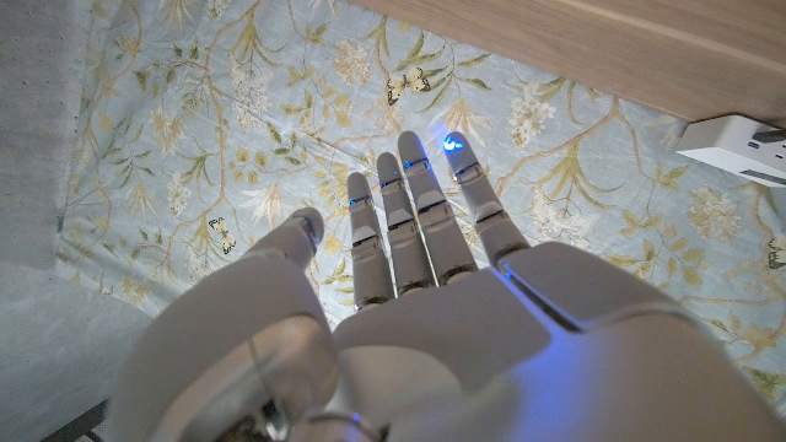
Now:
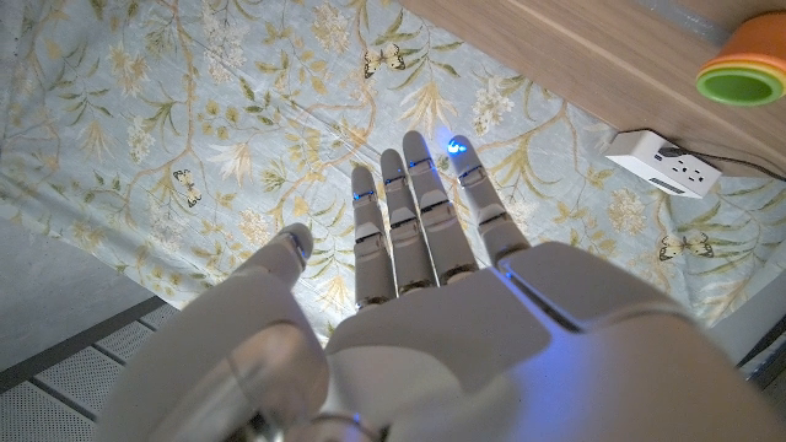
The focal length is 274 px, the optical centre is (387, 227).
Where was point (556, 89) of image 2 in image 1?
[605, 85]
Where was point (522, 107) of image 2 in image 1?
[566, 111]
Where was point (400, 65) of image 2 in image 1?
[426, 87]
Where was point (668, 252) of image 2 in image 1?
[780, 257]
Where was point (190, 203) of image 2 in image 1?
[225, 250]
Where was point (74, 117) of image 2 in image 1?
[122, 180]
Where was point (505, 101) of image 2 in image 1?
[545, 107]
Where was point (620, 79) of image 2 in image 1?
[695, 59]
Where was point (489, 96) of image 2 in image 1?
[526, 104]
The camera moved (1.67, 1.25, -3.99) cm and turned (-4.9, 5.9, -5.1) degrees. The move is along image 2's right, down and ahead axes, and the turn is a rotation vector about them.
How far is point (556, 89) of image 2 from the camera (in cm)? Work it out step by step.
Same point in image 1: (605, 85)
Lens distortion: small, but non-square pixels can throw off triangulation
Estimated depth: about 49.5 cm
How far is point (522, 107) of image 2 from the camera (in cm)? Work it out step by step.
Same point in image 1: (566, 111)
Lens distortion: small, but non-square pixels can throw off triangulation
Estimated depth: about 52.9 cm
